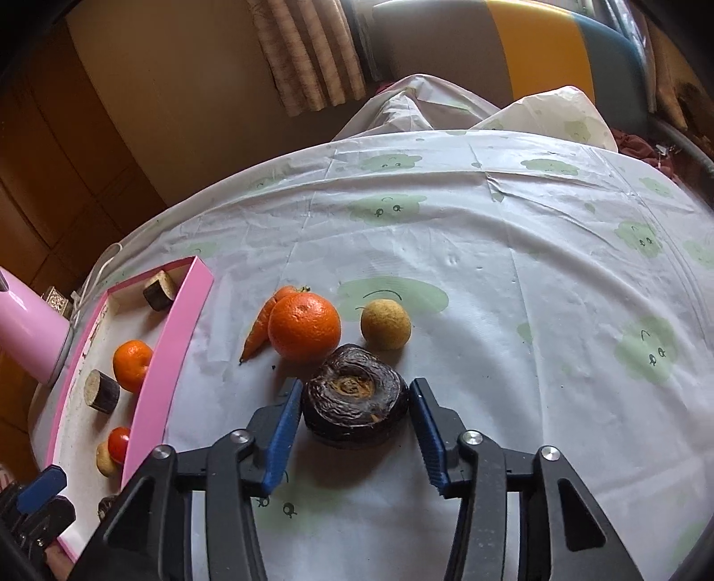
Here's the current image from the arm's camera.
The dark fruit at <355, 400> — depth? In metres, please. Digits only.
0.106
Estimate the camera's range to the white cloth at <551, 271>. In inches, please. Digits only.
5.6
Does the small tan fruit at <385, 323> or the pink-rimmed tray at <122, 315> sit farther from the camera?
pink-rimmed tray
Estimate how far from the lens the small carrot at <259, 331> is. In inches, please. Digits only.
6.4
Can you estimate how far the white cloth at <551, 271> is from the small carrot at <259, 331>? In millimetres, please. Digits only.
190
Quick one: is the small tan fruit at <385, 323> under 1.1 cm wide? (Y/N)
N
